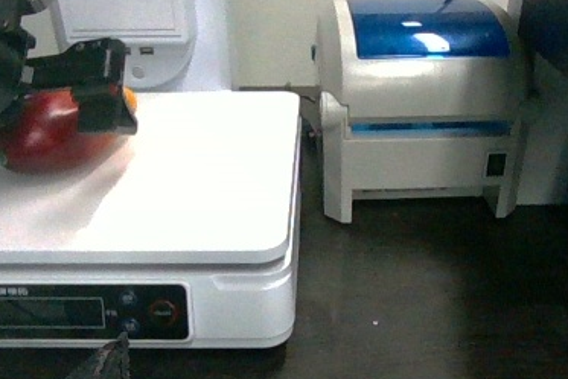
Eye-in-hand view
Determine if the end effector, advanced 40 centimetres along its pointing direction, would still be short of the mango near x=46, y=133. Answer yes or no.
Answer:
No.
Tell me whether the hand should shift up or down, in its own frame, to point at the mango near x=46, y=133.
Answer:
Down.
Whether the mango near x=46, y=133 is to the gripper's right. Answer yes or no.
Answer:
No.
